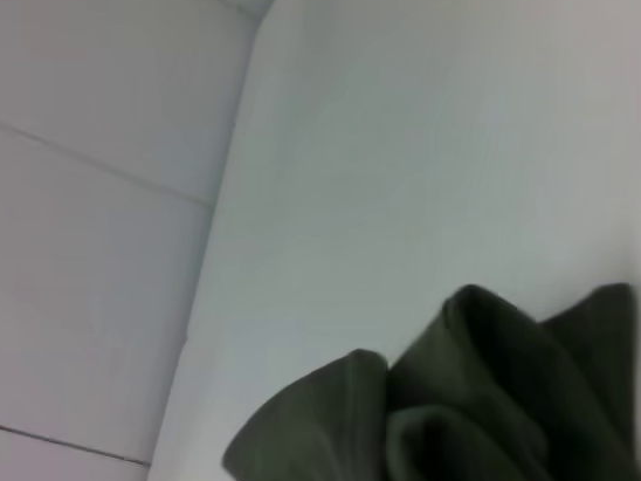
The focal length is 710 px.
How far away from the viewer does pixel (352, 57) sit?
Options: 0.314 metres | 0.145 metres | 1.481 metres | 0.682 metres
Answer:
0.682 metres
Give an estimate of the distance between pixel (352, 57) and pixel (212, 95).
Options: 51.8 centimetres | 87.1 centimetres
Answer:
51.8 centimetres
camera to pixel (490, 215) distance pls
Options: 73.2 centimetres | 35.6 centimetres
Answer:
35.6 centimetres
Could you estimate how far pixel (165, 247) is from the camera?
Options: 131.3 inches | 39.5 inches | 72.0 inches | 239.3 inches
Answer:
39.5 inches
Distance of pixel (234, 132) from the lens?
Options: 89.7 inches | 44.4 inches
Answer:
44.4 inches
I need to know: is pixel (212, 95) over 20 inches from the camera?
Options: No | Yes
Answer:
Yes
